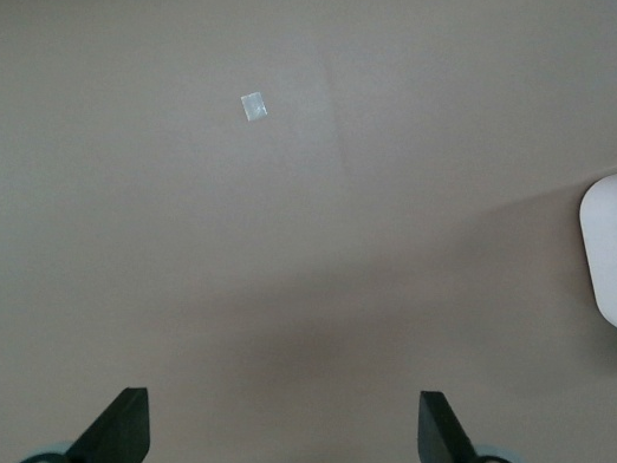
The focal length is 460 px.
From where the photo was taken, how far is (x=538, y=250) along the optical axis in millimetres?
563

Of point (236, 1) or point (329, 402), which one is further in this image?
point (329, 402)

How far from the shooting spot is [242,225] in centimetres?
56.2

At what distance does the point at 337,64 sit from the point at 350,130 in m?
0.079

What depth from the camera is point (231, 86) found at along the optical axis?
54.2 cm

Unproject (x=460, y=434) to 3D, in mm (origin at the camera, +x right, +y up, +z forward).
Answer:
(41, -54, 121)

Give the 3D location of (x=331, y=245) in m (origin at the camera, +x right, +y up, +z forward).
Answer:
(0.028, -0.017, 0.565)

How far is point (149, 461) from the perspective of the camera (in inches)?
23.70

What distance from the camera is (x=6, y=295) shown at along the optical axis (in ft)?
1.891

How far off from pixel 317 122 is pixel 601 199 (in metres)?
0.329

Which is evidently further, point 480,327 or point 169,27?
point 480,327

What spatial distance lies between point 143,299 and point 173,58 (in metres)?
0.295

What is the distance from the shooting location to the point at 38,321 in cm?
58.0

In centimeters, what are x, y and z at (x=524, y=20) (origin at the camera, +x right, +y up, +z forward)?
(25.4, 24.8, 52.9)

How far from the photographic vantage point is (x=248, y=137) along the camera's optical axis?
549mm

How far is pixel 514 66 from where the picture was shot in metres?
0.536

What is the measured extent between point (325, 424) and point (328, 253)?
8.89 inches

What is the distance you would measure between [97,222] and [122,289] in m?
0.089

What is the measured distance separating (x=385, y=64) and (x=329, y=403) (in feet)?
1.403

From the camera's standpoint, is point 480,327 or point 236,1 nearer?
point 236,1

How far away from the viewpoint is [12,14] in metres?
0.534
